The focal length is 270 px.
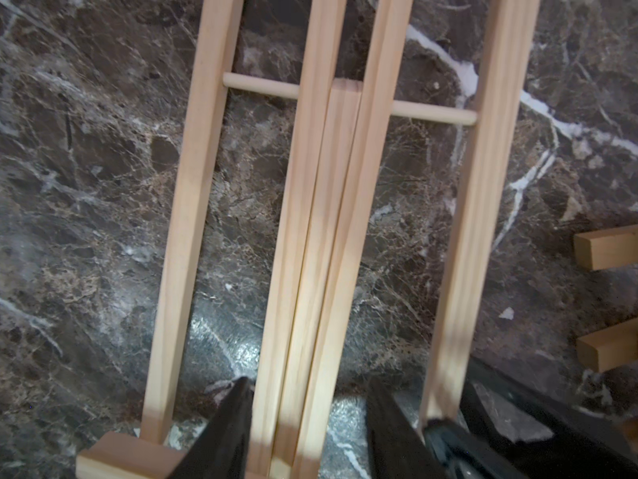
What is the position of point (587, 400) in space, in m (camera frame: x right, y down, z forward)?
(0.203, 0.114, 0.212)

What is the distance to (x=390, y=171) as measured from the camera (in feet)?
0.529

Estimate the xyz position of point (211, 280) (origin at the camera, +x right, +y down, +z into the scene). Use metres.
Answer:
(-0.066, 0.024, 0.161)

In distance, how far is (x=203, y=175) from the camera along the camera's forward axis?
13.7cm

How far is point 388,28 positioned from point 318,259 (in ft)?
0.340

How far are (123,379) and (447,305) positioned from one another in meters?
0.198

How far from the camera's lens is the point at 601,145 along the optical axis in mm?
173

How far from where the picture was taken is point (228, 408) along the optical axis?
7.6cm

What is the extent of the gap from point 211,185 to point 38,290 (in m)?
0.118

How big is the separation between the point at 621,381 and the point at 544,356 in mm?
70

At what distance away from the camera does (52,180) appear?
140 mm

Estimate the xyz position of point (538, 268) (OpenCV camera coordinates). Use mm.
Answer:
(147, 18, 185)

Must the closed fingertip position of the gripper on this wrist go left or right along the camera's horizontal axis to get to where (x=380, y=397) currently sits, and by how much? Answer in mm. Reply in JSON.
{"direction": "right", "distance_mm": 23}

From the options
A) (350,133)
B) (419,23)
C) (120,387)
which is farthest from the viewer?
(120,387)

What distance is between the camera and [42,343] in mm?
157

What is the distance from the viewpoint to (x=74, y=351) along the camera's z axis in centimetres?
16.0

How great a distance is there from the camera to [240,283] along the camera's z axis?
0.537 feet

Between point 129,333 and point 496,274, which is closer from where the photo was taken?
point 129,333

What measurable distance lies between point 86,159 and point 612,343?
0.344 m

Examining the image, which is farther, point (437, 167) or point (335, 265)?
point (437, 167)

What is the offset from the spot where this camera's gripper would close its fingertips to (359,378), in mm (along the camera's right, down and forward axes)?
(32, 40, 91)

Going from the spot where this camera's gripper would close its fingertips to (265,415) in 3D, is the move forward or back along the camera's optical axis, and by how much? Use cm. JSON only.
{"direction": "forward", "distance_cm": 4.6}

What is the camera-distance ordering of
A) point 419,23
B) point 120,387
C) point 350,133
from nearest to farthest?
1. point 350,133
2. point 419,23
3. point 120,387

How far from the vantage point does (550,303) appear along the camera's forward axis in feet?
0.629

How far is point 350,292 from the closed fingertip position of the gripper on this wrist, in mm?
53

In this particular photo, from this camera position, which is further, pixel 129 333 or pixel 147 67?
pixel 129 333

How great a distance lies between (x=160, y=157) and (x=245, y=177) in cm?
4.7
